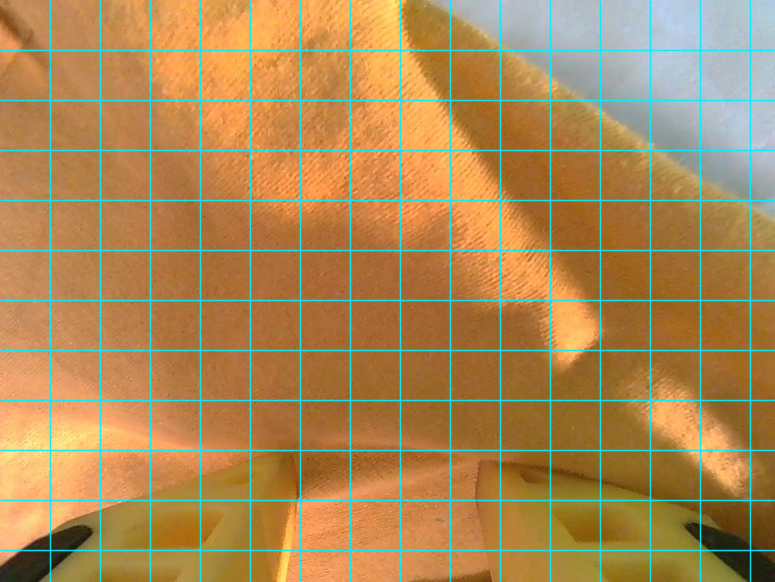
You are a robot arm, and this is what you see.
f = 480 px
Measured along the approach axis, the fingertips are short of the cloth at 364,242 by 0.5 cm.
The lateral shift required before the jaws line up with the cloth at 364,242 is 0.4 cm left.
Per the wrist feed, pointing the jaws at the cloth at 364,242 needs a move up.
